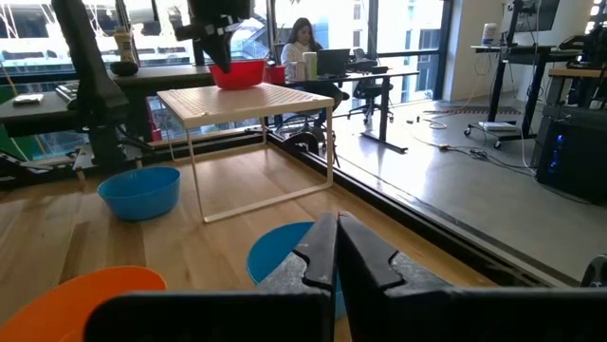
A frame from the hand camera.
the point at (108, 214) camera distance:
48.5 cm
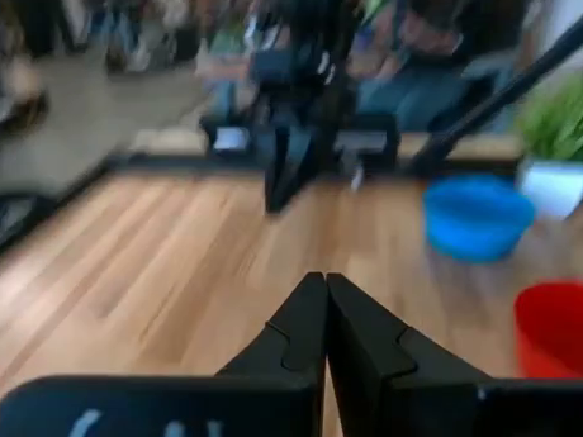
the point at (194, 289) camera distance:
43.2 cm
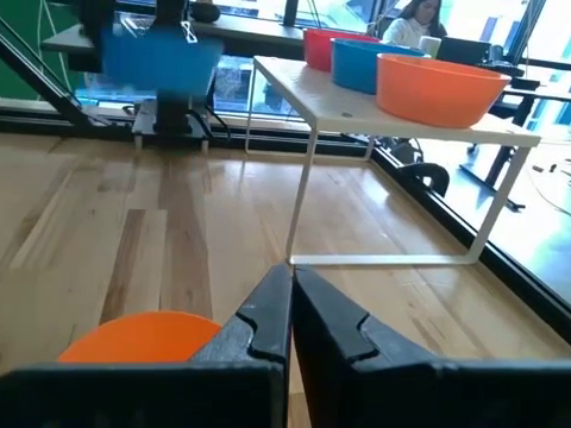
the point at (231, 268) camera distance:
37.8 cm
